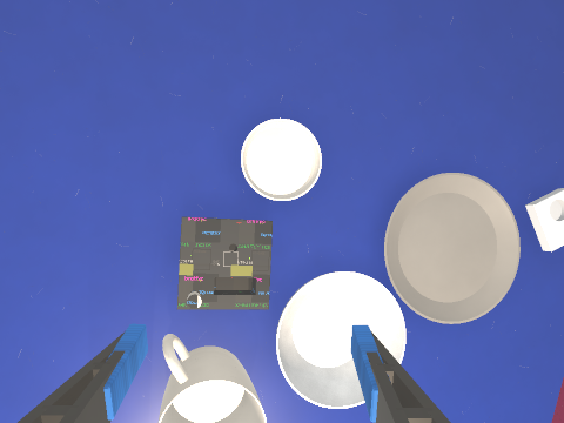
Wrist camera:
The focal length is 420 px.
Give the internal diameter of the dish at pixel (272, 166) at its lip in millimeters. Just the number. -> 91
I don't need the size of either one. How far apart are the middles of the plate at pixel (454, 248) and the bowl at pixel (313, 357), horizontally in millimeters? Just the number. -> 187
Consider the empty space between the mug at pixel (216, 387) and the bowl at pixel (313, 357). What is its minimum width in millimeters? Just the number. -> 33
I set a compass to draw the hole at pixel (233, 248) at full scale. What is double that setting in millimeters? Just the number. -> 9
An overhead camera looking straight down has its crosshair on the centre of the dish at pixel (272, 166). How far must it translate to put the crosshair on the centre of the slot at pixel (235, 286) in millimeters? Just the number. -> 149
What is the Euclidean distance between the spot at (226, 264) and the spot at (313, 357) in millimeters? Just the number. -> 169
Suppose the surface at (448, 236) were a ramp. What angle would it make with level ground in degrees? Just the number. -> 0
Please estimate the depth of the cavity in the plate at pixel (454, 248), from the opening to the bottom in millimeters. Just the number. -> 12
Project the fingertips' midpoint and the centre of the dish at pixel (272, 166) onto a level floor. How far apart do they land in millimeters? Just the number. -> 135
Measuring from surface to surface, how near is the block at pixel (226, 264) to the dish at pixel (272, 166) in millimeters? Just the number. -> 25
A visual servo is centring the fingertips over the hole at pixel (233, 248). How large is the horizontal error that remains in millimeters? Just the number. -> 25
